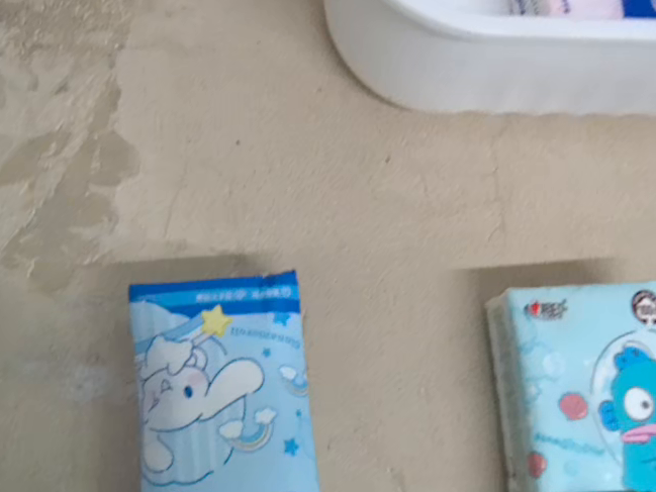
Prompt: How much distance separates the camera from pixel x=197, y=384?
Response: 18.7 centimetres

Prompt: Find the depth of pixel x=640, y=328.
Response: 21.1 centimetres

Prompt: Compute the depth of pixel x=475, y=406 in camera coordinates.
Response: 22.5 centimetres

